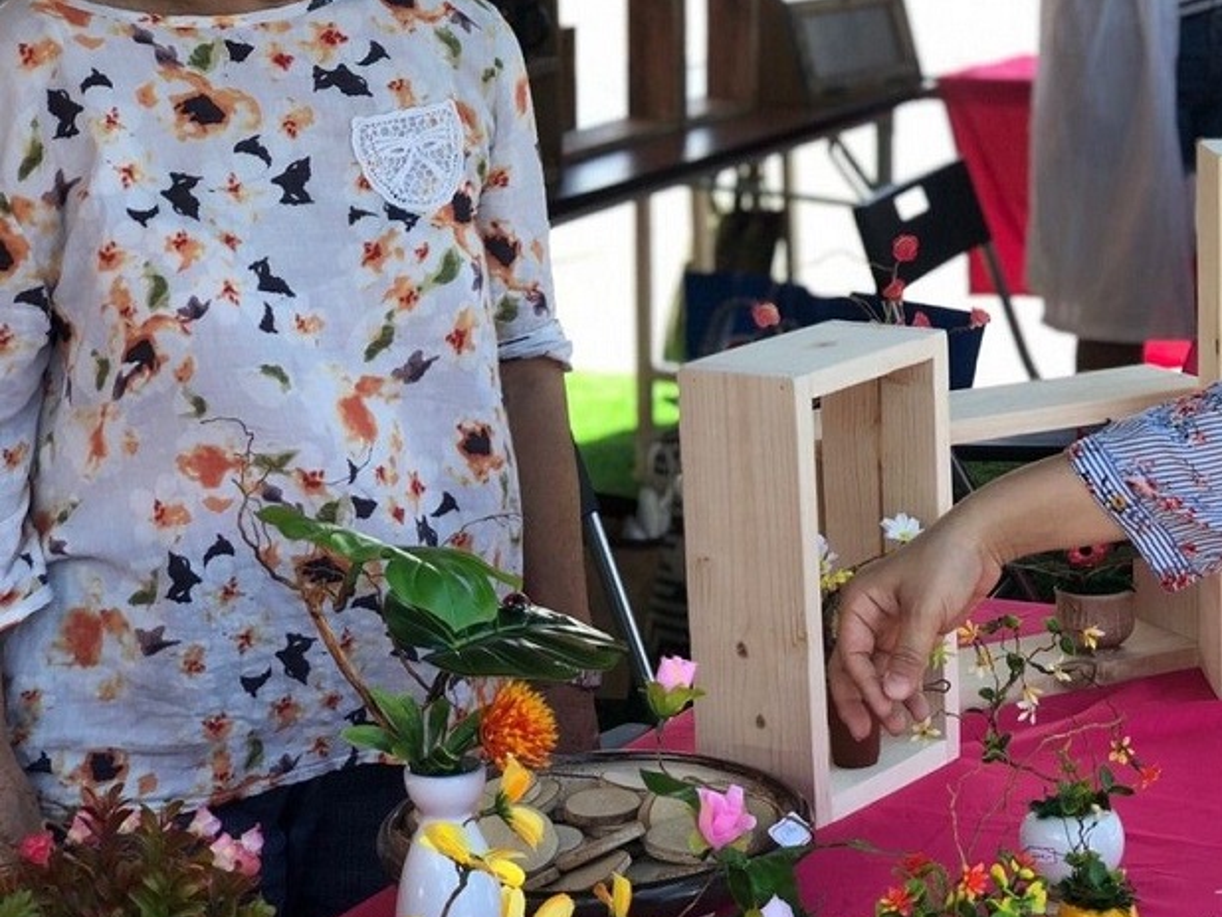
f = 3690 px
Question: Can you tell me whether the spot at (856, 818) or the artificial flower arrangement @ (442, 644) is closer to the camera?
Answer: The artificial flower arrangement @ (442, 644)

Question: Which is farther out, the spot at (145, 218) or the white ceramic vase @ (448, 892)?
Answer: The spot at (145, 218)

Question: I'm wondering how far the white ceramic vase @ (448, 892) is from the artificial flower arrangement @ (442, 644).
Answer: 0.14m

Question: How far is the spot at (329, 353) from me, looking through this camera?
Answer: 2.46m

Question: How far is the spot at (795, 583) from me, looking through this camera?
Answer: 2.29m

